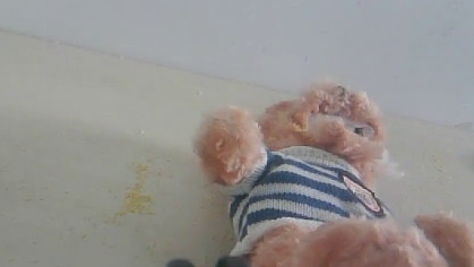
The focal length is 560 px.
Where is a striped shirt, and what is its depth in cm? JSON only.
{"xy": [303, 186], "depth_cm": 36.2}
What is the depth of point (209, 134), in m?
0.362
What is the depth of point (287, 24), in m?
0.635
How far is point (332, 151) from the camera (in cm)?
43.4
